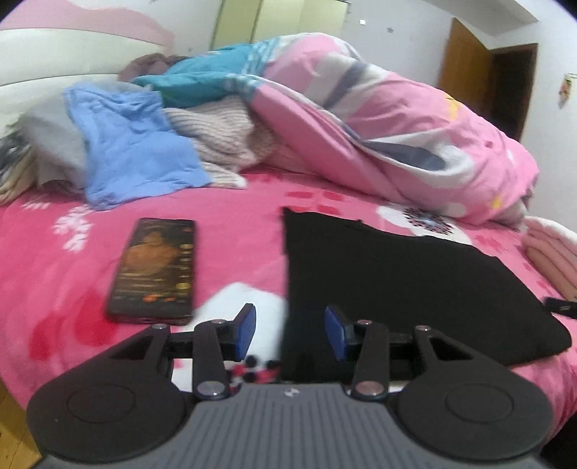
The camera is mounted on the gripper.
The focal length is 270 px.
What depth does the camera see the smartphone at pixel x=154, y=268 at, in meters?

0.224 m

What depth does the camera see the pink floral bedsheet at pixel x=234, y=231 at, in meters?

0.329 m

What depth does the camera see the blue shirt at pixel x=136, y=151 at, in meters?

0.406 m

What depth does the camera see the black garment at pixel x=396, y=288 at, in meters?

0.292 m

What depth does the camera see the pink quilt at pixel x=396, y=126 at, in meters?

0.508 m

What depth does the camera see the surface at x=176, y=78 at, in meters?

0.483 m

